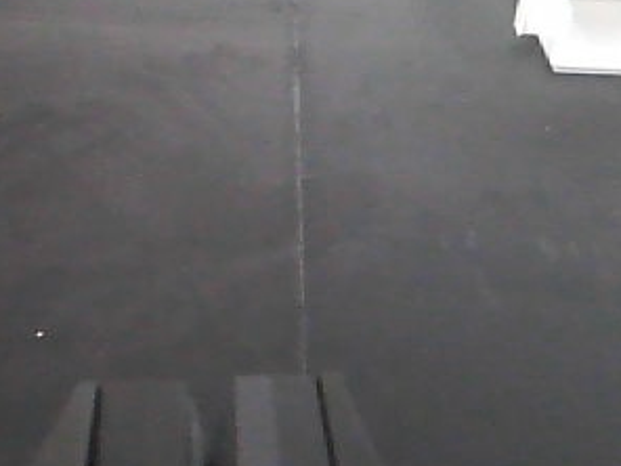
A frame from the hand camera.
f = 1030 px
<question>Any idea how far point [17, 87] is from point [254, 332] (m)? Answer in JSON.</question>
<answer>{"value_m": 0.221}</answer>
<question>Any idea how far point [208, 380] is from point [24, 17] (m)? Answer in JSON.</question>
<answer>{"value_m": 0.321}</answer>
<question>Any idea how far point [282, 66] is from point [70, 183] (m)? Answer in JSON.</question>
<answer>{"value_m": 0.160}</answer>
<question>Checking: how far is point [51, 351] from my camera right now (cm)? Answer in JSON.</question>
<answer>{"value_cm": 35.1}</answer>
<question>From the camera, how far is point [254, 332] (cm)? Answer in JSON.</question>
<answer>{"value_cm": 36.9}</answer>
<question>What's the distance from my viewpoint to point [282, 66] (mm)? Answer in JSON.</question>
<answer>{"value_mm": 553}</answer>
